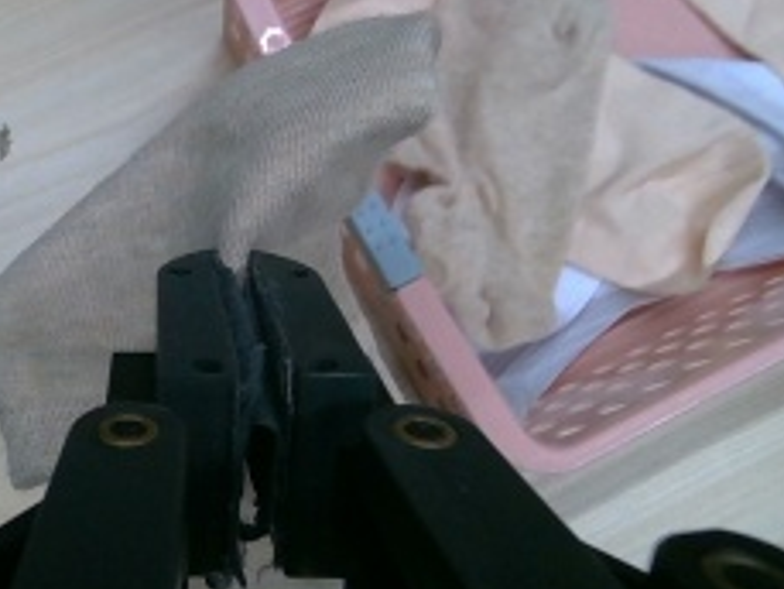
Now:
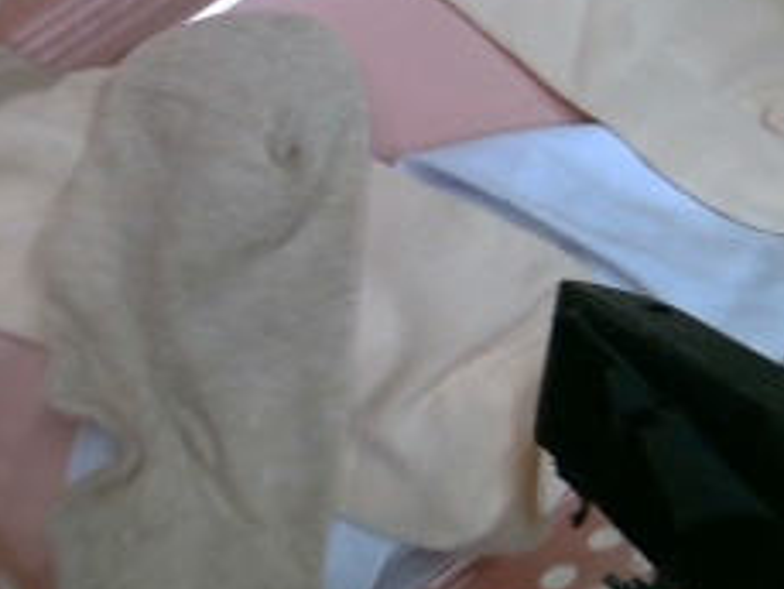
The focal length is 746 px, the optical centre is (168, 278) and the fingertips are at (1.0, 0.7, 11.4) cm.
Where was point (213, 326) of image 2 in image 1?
[503, 129]
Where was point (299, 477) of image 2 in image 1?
[546, 230]
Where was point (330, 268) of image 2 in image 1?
[579, 108]
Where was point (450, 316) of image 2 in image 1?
[654, 142]
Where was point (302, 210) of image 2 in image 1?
[567, 70]
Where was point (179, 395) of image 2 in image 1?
[480, 164]
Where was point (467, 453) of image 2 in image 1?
[657, 229]
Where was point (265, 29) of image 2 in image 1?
out of view
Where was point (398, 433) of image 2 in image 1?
[614, 208]
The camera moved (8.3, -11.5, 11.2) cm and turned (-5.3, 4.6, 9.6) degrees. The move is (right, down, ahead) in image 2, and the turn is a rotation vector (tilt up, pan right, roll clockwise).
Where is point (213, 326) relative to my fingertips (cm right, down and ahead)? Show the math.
Same point in image 1: (503, 129)
Lens distortion: small
Corrected for the turn = (503, 129) rotated by (5.3, -4.6, -9.6) degrees = (407, 13)
Parallax in y = 13 - 326 = -313 px
Pixels from centre = 13 - 278 = -265 px
Depth = (focal length * move down - pixels from centre * move ahead) / parallax = (746 * (-11.5) - (-265) * 11.2) / (-313) = (-8579 - (-2968)) / (-313) = -5611 / (-313) = 17.9 cm
Right of the camera = (x - centre x) * depth / focal length = (213 - 168) * 17.9 / 746 = 1.1 cm
Down from the camera = (y - centre y) * depth / focal length = (326 - 278) * 17.9 / 746 = 1.2 cm
From the fingertips = (right, down, depth) - fingertips = (1.1, 1.2, 17.9) - (1.0, 0.7, 11.4) = (0.1, 0.5, 6.5) cm
Would closing now pinch that exact spot? no
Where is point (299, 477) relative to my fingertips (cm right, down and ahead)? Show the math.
Same point in image 1: (546, 230)
Lens distortion: small
Corrected for the turn = (546, 230) rotated by (5.3, -4.6, -9.6) degrees = (460, 107)
Parallax in y = 107 - 477 = -370 px
Pixels from centre = 107 - 278 = -171 px
Depth = (focal length * move down - pixels from centre * move ahead) / parallax = (746 * (-11.5) - (-171) * 11.2) / (-370) = (-8579 - (-1915.2)) / (-370) = -6663.8 / (-370) = 18.0 cm
Right of the camera = (x - centre x) * depth / focal length = (299 - 168) * 18.0 / 746 = 3.2 cm
Down from the camera = (y - centre y) * depth / focal length = (477 - 278) * 18.0 / 746 = 4.8 cm
From the fingertips = (right, down, depth) - fingertips = (3.2, 4.8, 18.0) - (1.0, 0.7, 11.4) = (2.2, 4.1, 6.6) cm
Would closing now pinch that exact spot? no
